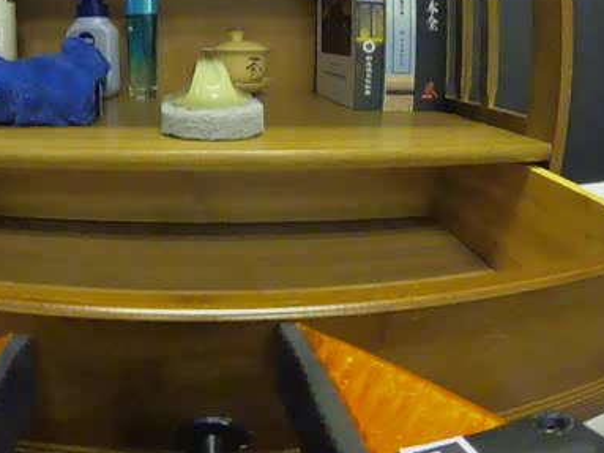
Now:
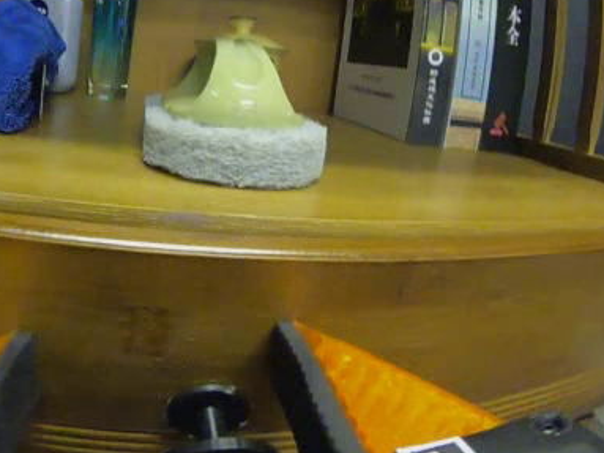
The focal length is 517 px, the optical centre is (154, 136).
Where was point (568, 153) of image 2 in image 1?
[476, 108]
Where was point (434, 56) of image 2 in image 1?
[368, 46]
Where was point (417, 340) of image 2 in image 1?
[316, 216]
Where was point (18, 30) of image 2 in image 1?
[83, 64]
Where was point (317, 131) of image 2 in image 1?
[255, 108]
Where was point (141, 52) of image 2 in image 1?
[164, 62]
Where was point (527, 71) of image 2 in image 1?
[446, 48]
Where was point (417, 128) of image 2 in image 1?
[360, 99]
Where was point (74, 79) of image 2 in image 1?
[119, 87]
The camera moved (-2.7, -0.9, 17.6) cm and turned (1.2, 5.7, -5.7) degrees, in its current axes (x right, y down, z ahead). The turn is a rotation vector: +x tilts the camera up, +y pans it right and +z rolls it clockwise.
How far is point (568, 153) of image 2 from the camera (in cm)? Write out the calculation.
Match in image 1: (476, 108)
Lens distortion: too large to triangulate
Estimated depth ≈ 28.0 cm
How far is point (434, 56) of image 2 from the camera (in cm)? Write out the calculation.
Match in image 1: (368, 46)
Lens distortion: too large to triangulate
Estimated depth ≈ 33.0 cm
